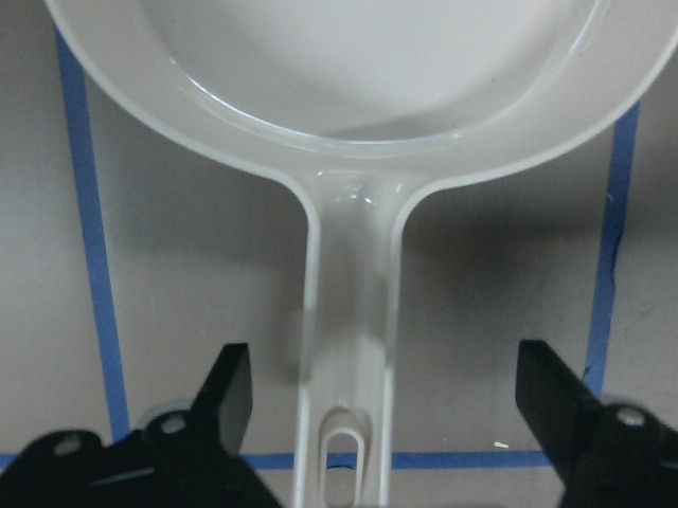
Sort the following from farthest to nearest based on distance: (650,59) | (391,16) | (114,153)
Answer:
(114,153)
(391,16)
(650,59)

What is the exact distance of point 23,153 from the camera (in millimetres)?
220

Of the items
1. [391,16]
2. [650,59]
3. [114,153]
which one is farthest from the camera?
[114,153]

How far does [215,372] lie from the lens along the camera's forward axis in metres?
0.129

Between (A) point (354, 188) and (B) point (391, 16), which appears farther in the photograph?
(B) point (391, 16)

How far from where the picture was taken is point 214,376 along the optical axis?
0.415 ft

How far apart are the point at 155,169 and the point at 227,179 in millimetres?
33

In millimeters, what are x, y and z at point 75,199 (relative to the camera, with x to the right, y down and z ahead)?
(-123, -24, 224)

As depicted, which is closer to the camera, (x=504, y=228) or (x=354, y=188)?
(x=354, y=188)

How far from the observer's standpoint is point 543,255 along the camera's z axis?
230mm

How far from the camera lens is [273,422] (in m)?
0.243

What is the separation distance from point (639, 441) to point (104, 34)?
18.7 cm

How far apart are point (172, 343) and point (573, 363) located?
0.195m

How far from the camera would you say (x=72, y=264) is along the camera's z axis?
22.9 cm

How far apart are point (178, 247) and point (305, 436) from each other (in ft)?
0.361

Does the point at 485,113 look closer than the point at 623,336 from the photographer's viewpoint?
Yes

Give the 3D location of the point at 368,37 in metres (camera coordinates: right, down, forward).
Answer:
(0.010, -0.085, 0.194)

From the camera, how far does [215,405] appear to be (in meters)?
0.113

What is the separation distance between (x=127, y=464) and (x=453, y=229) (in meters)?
0.170

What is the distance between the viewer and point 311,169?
16.8 cm

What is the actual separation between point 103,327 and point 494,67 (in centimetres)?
21.0

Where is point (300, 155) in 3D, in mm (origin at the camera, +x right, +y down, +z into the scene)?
(-16, -36, 180)

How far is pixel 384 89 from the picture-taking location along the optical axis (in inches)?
7.80
